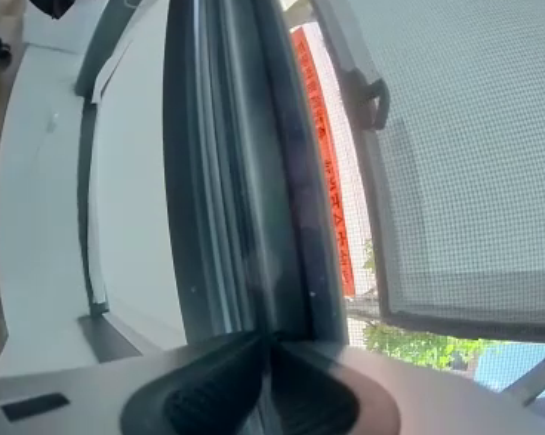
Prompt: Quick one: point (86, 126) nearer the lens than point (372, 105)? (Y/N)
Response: N.

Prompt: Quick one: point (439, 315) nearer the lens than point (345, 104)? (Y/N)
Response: Y.

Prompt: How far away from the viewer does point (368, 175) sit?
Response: 0.366 metres.

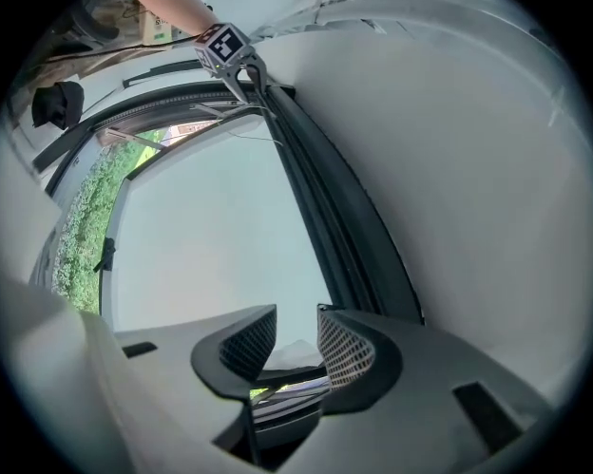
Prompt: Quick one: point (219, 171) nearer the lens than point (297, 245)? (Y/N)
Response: N.

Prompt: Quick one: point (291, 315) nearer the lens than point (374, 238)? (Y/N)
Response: N.

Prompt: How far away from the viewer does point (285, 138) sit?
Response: 0.278 metres.

